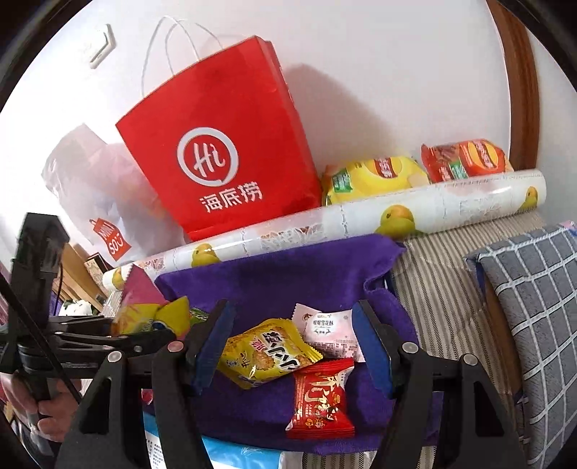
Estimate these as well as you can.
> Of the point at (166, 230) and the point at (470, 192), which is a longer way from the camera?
The point at (166, 230).
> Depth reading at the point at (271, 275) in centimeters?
Estimated at 26.4 cm.
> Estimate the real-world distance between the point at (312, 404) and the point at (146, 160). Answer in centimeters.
They're about 34.1 cm apart.
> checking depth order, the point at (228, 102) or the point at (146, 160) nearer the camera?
Pretty sure it's the point at (228, 102).
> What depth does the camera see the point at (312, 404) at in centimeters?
It's 13.8 cm away.
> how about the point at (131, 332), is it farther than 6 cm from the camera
yes
